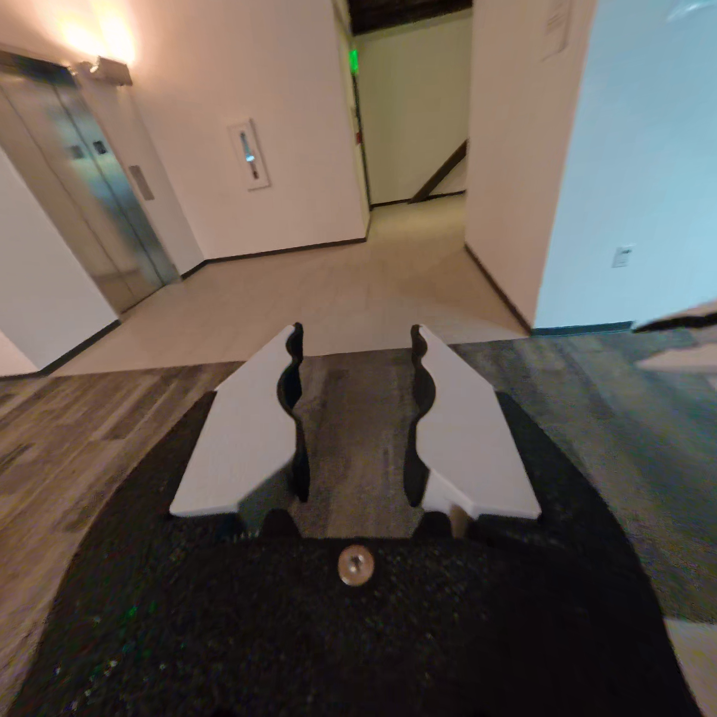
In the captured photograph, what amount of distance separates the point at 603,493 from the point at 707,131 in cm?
156.4

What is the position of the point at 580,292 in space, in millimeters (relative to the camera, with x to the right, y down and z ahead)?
(1264, -377, 1709)

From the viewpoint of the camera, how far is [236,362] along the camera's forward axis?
2184 mm

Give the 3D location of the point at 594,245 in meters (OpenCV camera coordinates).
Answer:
(1.225, -0.588, 1.560)

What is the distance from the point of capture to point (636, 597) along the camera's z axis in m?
0.050

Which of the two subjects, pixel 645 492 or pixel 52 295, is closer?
pixel 645 492

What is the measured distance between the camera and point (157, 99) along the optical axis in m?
3.484

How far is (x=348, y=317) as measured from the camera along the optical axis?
248.6cm

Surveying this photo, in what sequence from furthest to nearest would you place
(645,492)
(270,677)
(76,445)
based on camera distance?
(76,445)
(645,492)
(270,677)

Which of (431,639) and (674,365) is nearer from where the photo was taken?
(431,639)

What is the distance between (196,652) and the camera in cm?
4.1

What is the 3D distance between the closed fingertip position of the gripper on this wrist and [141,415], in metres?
2.199

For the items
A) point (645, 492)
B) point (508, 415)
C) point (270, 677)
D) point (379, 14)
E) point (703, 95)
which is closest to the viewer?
point (270, 677)

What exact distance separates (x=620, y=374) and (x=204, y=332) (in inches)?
116.08

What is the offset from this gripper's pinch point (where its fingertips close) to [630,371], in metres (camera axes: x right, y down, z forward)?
(1.394, 0.082, 1.389)

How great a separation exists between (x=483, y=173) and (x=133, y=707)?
10.552 feet

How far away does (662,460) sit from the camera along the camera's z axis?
1.152 m

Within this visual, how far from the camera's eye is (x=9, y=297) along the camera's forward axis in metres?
2.254

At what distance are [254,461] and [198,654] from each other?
3.5 cm

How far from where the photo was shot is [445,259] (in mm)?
3270

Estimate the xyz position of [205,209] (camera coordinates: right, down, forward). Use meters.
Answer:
(-2.119, -2.062, 4.169)

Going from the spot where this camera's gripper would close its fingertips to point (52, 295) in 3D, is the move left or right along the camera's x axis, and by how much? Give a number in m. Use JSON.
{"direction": "left", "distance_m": 2.573}

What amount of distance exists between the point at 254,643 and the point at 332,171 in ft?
14.718

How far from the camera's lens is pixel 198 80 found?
3.366m

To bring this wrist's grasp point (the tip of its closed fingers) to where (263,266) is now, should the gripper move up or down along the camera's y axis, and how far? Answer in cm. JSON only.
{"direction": "up", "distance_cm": 122.7}

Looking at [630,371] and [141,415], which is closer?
[630,371]

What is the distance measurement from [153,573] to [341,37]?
17.159 feet
